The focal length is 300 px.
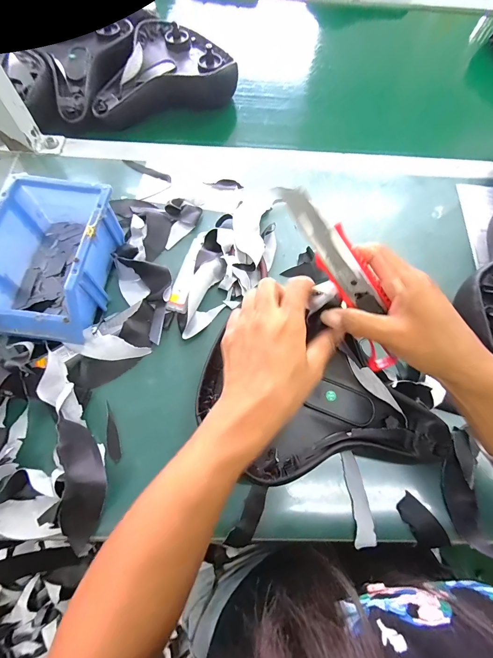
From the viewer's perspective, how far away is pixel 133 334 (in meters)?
0.355

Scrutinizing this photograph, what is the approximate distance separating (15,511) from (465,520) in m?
0.441

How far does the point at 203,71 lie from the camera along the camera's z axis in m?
0.509

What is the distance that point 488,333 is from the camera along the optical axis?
326 mm

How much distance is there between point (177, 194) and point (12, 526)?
435 mm

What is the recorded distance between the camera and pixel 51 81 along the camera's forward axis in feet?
1.599

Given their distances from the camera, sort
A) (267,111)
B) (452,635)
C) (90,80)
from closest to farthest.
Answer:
1. (452,635)
2. (90,80)
3. (267,111)

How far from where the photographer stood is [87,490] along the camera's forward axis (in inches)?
11.10

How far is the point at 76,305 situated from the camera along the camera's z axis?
316mm

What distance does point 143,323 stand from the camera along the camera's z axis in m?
0.365

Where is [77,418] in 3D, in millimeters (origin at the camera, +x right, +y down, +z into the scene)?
(-179, 94, 321)

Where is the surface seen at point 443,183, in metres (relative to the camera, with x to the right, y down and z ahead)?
(0.312, -0.231, 0.480)

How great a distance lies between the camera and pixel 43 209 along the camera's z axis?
39.6cm

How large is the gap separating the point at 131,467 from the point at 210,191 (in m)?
0.384

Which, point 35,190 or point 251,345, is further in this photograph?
point 35,190

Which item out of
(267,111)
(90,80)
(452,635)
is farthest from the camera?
(267,111)

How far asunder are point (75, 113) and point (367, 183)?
1.564 feet

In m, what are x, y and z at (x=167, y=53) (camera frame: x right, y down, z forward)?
(-0.140, -0.490, 0.537)

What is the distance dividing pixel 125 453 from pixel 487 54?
1.066m

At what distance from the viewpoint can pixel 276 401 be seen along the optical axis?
213 mm

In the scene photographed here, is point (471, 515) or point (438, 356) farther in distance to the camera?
point (471, 515)

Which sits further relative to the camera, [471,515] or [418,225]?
[418,225]

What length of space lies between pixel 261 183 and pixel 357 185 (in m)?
0.150
